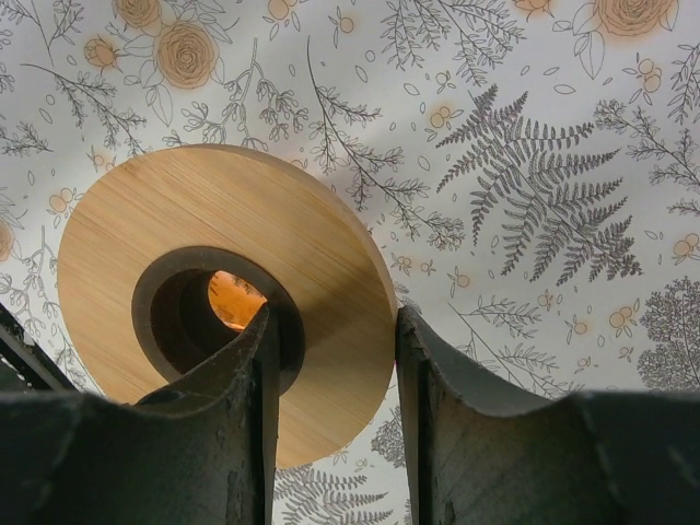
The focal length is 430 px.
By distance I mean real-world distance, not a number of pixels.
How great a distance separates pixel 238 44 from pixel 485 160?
16.9cm

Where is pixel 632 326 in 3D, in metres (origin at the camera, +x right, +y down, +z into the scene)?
(0.194, 0.043, 0.290)

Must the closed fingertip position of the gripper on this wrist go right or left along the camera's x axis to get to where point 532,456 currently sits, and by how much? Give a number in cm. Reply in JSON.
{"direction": "right", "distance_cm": 2.2}

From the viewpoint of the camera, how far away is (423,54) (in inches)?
10.06

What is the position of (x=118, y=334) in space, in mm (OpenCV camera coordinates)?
(-81, 25, 150)

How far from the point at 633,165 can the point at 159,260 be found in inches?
10.83

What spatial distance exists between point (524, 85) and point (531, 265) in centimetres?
11.3

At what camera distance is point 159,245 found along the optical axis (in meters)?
0.13

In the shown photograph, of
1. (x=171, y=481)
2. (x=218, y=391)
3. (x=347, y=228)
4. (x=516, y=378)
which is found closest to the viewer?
(x=171, y=481)

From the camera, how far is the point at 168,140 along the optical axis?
0.28 metres

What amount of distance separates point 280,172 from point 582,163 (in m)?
0.22

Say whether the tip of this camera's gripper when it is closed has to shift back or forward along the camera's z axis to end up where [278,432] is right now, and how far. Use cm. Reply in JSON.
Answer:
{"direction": "back", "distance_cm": 4.2}

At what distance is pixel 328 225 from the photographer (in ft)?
0.40

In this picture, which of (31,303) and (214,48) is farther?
(31,303)

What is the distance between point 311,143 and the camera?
10.84 inches

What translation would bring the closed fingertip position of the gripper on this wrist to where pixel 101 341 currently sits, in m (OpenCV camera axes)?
(-0.086, 0.010, 0.003)

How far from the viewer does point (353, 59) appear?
0.26m

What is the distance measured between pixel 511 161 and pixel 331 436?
203 millimetres

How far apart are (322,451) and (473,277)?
0.18 meters

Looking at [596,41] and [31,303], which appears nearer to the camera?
[596,41]

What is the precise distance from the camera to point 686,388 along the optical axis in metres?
0.30

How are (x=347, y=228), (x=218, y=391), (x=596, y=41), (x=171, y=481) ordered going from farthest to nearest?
(x=596, y=41)
(x=347, y=228)
(x=218, y=391)
(x=171, y=481)

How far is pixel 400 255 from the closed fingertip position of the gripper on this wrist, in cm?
14.8

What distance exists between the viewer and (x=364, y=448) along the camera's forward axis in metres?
0.34

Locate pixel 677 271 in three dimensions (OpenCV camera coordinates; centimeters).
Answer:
(21.6, 0.5, 27.8)

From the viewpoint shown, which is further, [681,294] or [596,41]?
[681,294]

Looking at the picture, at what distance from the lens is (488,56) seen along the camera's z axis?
0.829ft
